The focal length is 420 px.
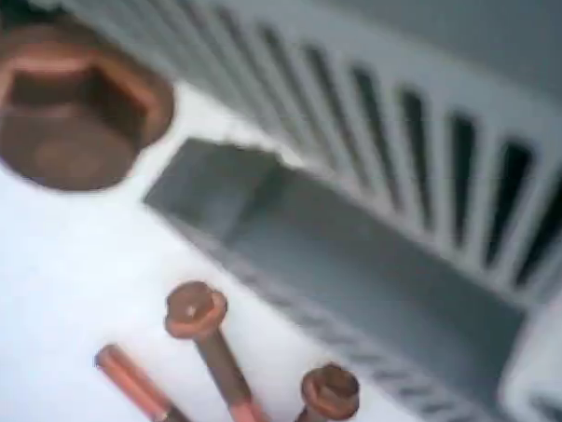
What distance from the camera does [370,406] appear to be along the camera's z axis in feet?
0.76

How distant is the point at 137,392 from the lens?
0.710 ft

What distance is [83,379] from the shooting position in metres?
0.23

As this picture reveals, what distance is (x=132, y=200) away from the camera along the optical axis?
0.30 metres

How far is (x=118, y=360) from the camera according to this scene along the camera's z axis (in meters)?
0.23

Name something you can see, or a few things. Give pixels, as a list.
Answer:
- bolts [198,312]

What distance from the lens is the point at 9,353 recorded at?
229 mm
